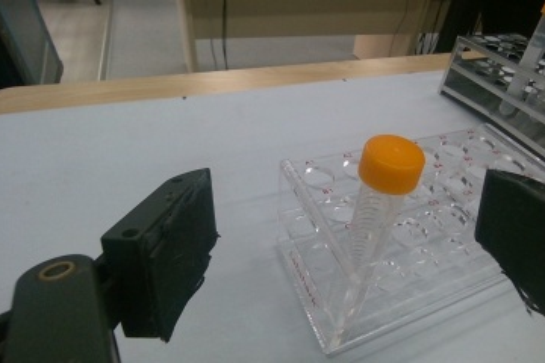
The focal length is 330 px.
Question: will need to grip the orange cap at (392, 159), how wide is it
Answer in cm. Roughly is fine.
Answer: Best guess: 2cm.

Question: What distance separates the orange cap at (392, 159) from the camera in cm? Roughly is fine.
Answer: It's roughly 11cm from the lens.

